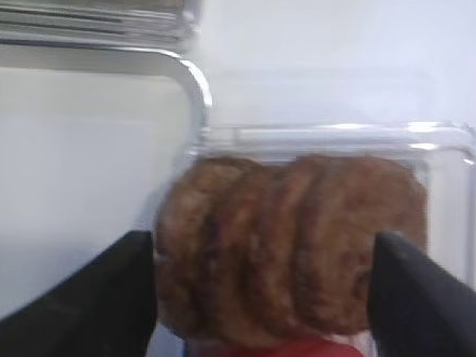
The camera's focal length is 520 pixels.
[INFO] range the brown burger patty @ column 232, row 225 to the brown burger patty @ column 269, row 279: 0.028m
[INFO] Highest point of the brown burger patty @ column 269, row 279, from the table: 0.070m
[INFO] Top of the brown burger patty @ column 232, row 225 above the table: 0.075m
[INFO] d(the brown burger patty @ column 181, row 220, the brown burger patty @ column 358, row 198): 0.080m
